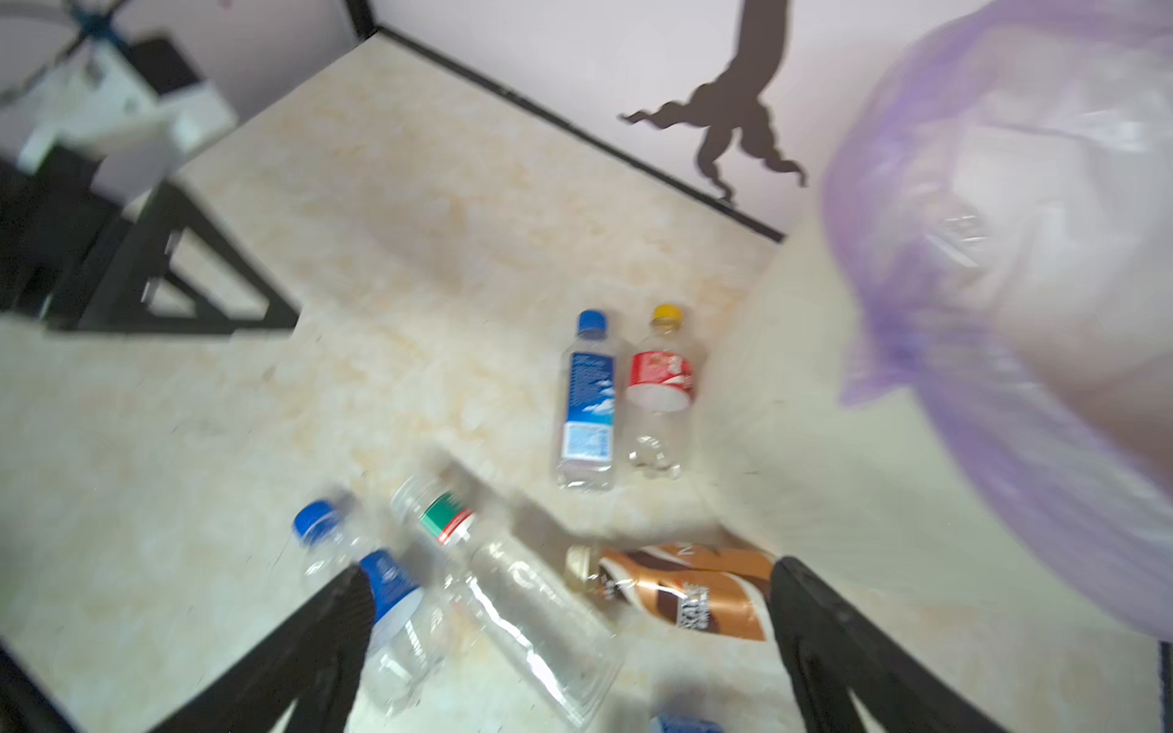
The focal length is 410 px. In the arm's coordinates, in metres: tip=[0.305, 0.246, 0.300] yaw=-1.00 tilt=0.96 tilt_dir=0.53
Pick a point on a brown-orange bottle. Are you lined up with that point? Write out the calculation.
Brown-orange bottle: at (692, 590)
Where the gripper would land if lowered straight down: (546, 583)
Error right in the image ≈ 0.107 m
Error up in the image ≈ -0.006 m
Image right, in the arm's axes = (cos(yaw), sin(yaw)) = (cos(-1.00), sin(-1.00)) = (0.540, -0.841)
Image up, in the arm's axes = (-sin(yaw), cos(yaw)) = (0.841, 0.540)
Move = error right · image right + error up · image up = 0.107 · (0.540, -0.841) + (-0.006) · (0.841, 0.540) = (0.053, -0.093) m
Target = tip + move = (0.305, 0.246) + (0.053, -0.093) = (0.358, 0.153) m
Distance to move = √(0.053² + (-0.093)²) = 0.107 m
Lined up (within 0.02 m)? 0.107 ≥ 0.02, so no
